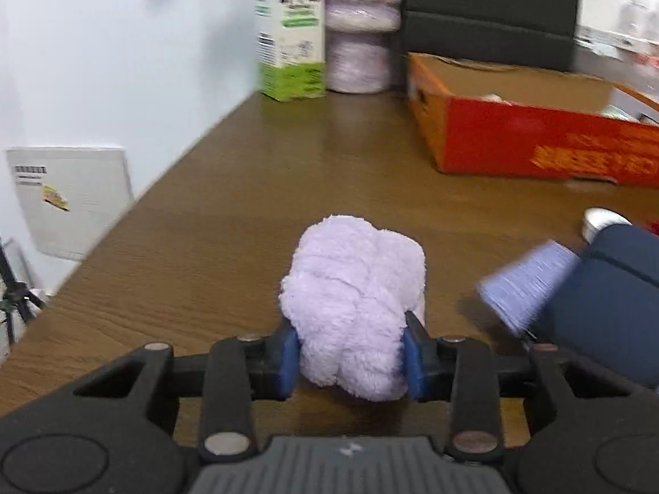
Can you estimate how wide the fluffy lilac towel roll at pixel (355,292) actually is, in centimetres? Format: JSON
Answer:
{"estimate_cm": 4.0}
Which has the larger distance to the camera, the dark blue zip case at pixel (622,298) or the open red cardboard box at pixel (554,147)? Format: JSON
Answer:
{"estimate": "open red cardboard box"}
Of the wooden table at pixel (219,190) and the lilac cloth at pixel (526,286), which has the smaller depth? Format: JSON
Answer:
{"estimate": "lilac cloth"}
i need the depth for the fluffy lilac towel roll at pixel (355,292)
(Unit: centimetres) Format: JSON
Answer:
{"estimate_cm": 13.1}
